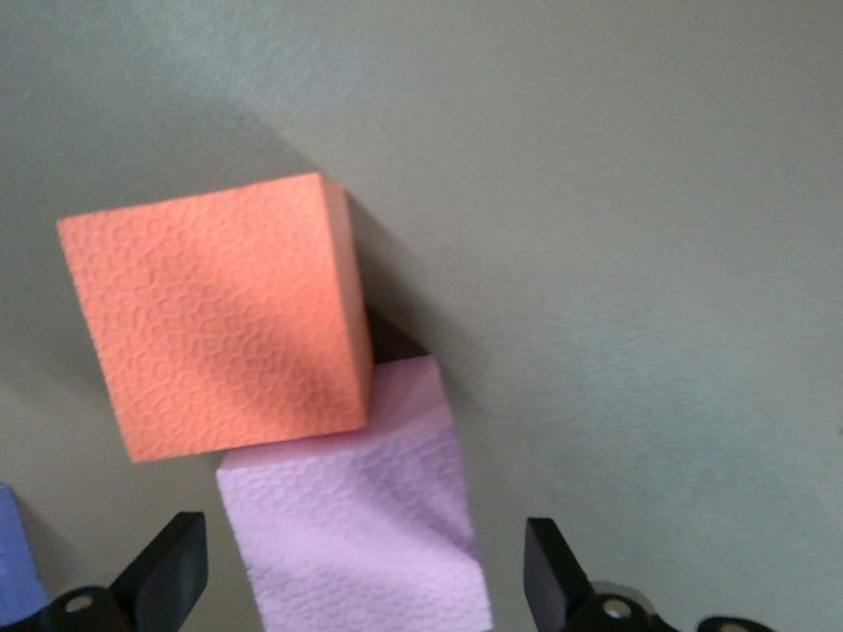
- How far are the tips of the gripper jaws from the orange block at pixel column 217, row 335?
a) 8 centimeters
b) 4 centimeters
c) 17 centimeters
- a
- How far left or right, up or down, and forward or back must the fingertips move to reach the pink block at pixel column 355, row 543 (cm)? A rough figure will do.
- 0 centimeters to the left, 1 centimeter up, 3 centimeters back
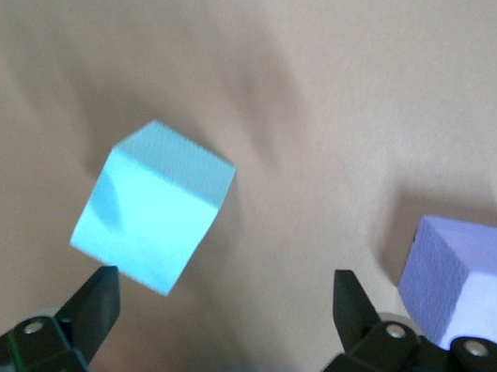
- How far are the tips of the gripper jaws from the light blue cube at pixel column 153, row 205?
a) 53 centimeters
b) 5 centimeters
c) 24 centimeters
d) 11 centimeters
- b
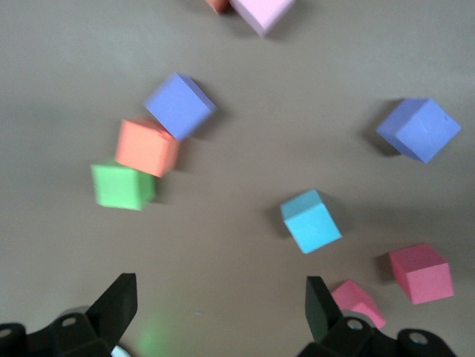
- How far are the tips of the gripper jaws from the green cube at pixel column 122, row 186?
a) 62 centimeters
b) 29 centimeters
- b
